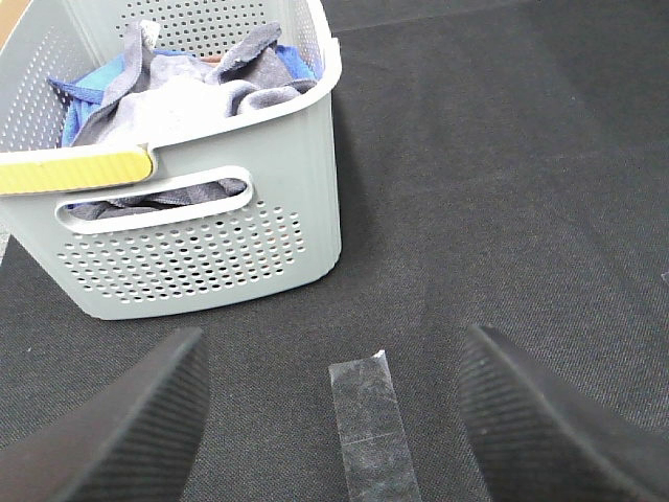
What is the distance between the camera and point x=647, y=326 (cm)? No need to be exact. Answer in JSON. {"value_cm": 38}
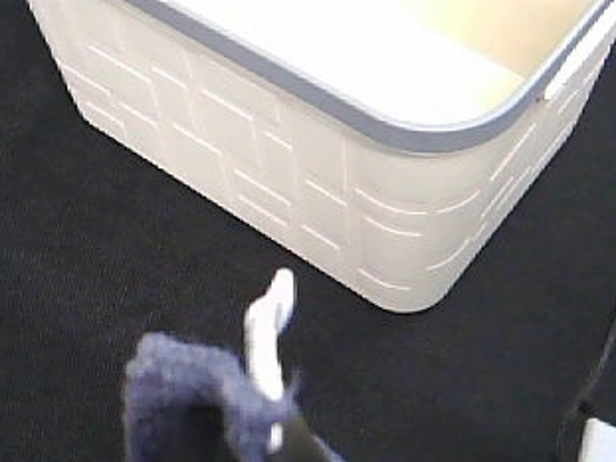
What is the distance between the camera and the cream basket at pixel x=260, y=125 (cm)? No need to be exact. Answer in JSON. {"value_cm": 53}
